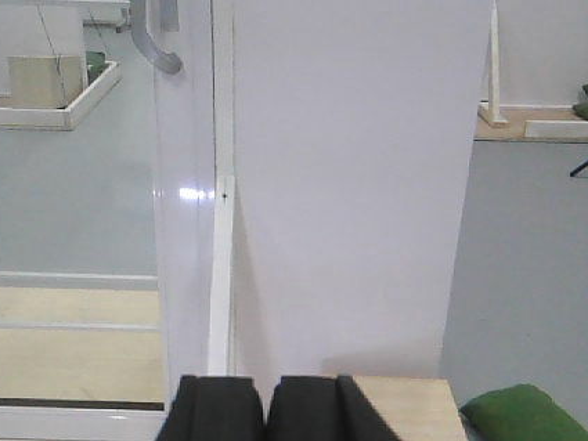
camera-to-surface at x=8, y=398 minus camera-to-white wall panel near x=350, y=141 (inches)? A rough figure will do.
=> 8 inches
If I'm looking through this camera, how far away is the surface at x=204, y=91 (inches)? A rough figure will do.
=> 43 inches
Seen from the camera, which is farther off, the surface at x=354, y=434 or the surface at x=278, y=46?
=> The surface at x=278, y=46
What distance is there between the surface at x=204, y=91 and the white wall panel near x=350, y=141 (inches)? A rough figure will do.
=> 10 inches
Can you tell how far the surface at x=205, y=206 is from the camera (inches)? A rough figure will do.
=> 46 inches
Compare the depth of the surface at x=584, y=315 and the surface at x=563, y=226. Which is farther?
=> The surface at x=563, y=226
